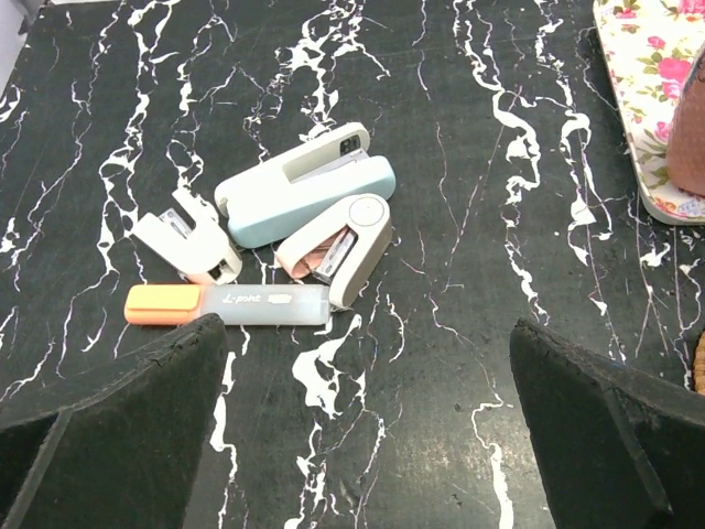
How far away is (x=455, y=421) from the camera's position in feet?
0.789

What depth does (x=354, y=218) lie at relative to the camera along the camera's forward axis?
0.271 m

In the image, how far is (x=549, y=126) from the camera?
324mm

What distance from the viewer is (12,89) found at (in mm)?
389

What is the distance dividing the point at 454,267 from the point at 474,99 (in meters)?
0.138

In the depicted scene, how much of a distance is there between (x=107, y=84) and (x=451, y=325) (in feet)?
1.073

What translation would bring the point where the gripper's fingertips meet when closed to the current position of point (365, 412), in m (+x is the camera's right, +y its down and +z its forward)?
(0.002, 0.058, 0.098)

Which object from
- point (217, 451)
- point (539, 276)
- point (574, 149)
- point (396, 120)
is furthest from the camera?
point (396, 120)

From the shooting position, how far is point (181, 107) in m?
0.364

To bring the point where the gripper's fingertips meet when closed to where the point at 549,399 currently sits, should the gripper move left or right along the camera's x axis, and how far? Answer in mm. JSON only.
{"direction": "right", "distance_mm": 45}

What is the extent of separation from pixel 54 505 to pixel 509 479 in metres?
0.209

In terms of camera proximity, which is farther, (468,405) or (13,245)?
(13,245)

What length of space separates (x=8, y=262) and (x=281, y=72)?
230 millimetres

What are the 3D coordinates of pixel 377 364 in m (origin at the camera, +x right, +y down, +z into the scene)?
(0.014, 0.054, 0.258)

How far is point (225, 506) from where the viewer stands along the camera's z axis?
0.233 metres

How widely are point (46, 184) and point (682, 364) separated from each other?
41.5 centimetres

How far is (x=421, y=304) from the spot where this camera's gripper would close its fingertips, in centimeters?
12.8

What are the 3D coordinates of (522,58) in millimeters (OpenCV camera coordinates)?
(130, -156, 356)

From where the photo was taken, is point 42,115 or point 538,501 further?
point 42,115

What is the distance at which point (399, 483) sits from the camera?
9.06 inches

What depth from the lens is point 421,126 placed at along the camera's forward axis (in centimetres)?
33.4

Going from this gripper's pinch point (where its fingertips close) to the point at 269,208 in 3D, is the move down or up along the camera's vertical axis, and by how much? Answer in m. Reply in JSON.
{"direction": "up", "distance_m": 0.051}

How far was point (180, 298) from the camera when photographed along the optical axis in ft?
0.884

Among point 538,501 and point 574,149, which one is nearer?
point 538,501

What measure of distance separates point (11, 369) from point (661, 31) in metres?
0.499

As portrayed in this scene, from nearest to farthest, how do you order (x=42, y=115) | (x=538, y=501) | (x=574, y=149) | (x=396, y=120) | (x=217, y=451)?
1. (x=538, y=501)
2. (x=217, y=451)
3. (x=574, y=149)
4. (x=396, y=120)
5. (x=42, y=115)

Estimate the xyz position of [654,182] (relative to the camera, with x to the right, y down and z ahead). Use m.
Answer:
(0.192, -0.052, 0.291)
